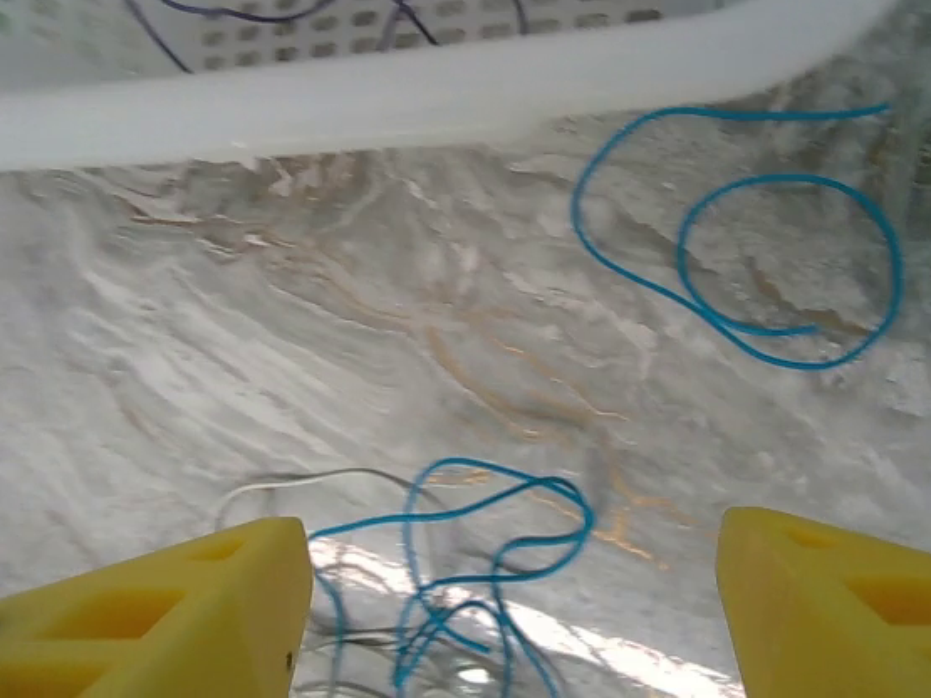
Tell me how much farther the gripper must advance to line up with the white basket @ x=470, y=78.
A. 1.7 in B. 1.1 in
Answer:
A.
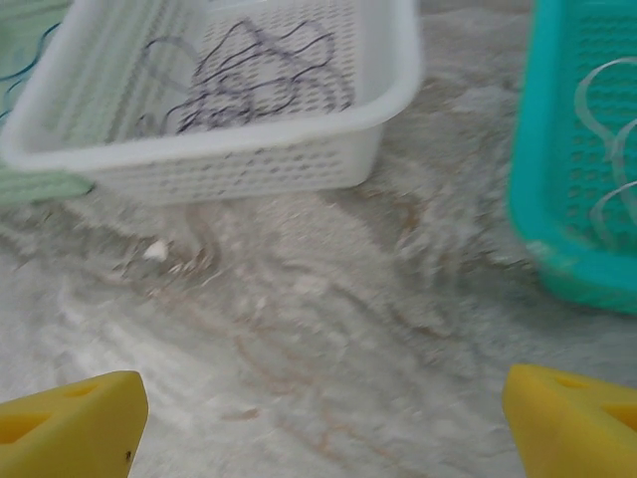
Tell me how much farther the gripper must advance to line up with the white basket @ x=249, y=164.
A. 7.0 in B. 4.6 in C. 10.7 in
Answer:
A.
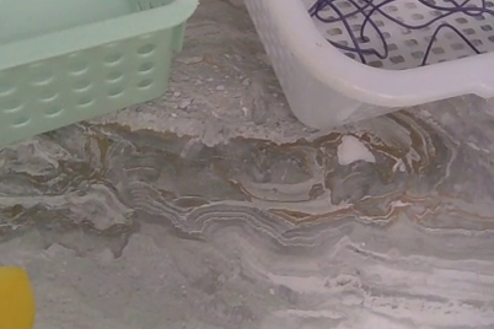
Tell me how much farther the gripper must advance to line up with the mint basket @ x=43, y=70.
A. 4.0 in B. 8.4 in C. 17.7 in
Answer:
A.
